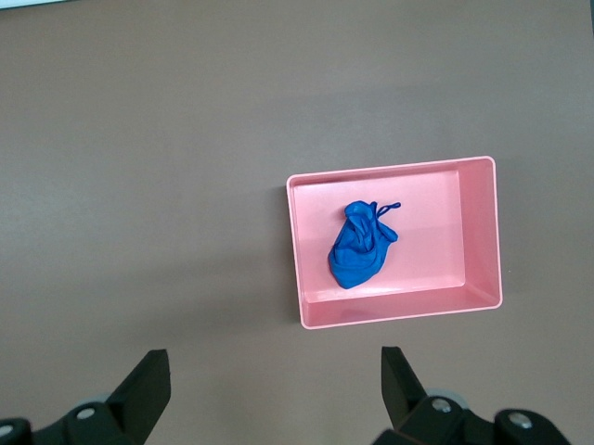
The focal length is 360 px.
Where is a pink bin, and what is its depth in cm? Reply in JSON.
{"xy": [442, 268], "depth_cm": 64.9}
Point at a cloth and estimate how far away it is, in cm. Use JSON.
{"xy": [364, 240], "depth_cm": 60.2}
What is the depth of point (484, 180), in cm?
56.8
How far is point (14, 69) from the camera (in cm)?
60.5
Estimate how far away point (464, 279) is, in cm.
65.2
